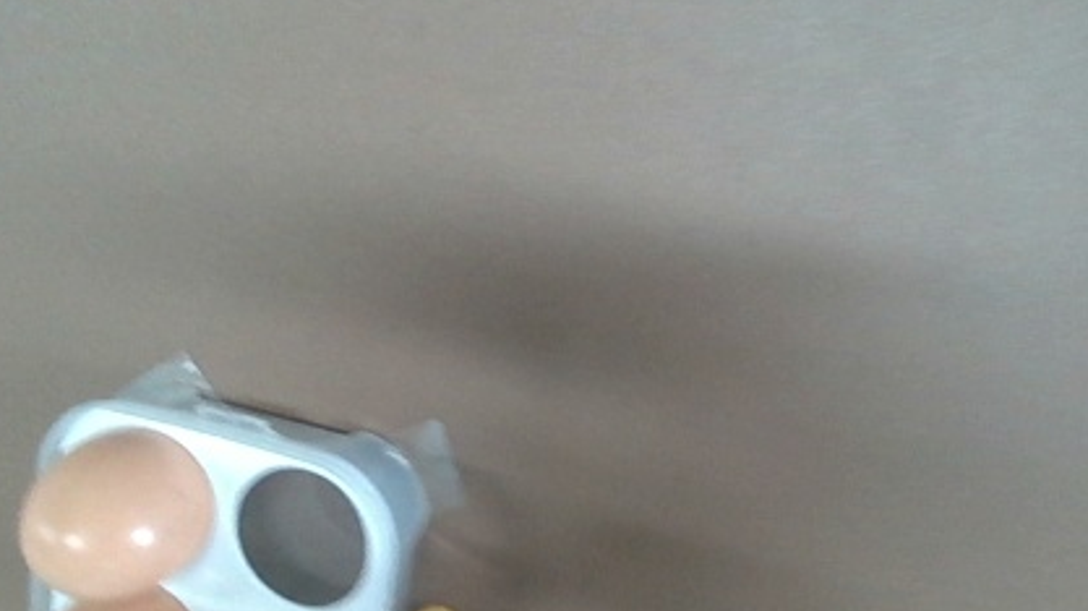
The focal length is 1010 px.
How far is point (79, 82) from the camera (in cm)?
28.3
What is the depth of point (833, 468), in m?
0.27
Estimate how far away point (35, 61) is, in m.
0.28
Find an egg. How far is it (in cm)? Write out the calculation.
Pixel: (121, 513)
Opposite edges: (31, 569), (197, 465)
Apparent size = √((197 − 31)² + (569 − 465)²) = 196 px
Real size ≈ 4.6 cm
Depth = focal length × real size ÷ apparent size = 1010 × 4.6 ÷ 196 = 23.7 cm
